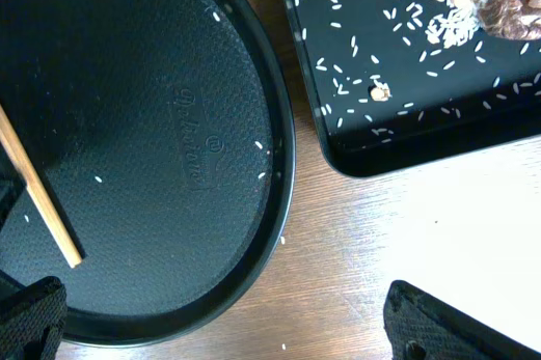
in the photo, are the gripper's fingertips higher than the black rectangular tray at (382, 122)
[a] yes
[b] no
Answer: [b]
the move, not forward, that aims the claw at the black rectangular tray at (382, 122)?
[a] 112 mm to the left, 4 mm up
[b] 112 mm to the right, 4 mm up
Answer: [b]
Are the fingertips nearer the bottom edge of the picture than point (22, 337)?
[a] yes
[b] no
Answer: [b]
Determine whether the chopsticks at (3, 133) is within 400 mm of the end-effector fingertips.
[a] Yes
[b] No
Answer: [a]
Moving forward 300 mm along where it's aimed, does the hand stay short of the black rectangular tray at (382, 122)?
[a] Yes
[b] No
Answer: [b]
